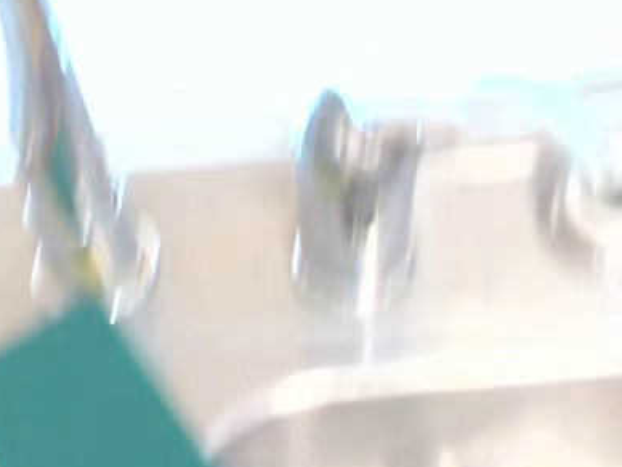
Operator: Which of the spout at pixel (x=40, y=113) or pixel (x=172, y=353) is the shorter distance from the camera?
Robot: The spout at pixel (x=40, y=113).
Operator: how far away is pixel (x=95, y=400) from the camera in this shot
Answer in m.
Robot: 0.316 meters.
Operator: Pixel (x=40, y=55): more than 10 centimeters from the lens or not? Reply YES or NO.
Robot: YES.
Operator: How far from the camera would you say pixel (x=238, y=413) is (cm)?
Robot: 33.9 centimeters.
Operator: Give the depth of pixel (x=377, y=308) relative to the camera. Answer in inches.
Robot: 14.5 inches.
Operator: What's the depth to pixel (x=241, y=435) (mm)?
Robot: 331 millimeters.
